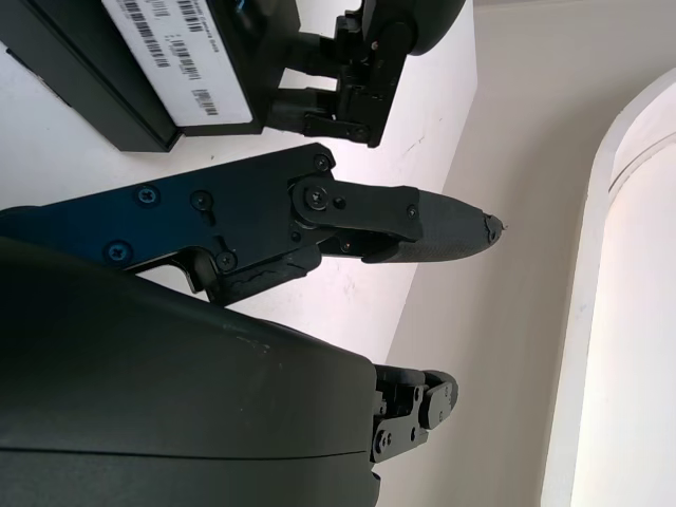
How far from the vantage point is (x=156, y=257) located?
72 millimetres

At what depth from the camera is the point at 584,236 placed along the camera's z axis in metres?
0.69

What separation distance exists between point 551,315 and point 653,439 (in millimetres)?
247

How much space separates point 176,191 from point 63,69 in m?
0.13

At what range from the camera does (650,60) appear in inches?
36.55

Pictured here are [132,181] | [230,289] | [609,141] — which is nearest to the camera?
[230,289]

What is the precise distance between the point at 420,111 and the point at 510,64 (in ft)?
1.77

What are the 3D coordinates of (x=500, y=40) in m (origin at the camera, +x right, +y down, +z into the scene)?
(0.393, -0.550, 1.057)

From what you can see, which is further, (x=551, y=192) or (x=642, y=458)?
(x=551, y=192)

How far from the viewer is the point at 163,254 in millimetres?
72

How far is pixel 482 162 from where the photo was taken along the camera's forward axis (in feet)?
3.09

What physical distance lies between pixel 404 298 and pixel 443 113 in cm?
35.8

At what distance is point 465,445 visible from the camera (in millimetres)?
736

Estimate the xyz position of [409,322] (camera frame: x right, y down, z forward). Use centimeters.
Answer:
(12.4, 13.5, 83.0)

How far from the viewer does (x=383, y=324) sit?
725mm

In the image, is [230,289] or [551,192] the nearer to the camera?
[230,289]

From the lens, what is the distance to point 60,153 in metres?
0.19

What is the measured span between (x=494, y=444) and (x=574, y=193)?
0.53m

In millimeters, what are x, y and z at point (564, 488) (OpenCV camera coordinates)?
(294, 316, 555)

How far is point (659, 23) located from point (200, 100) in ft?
3.94

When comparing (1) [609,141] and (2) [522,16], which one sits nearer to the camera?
(1) [609,141]

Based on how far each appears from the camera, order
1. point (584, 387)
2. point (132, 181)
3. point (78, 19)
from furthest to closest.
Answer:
point (584, 387)
point (132, 181)
point (78, 19)

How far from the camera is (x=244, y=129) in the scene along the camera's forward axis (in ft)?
0.65
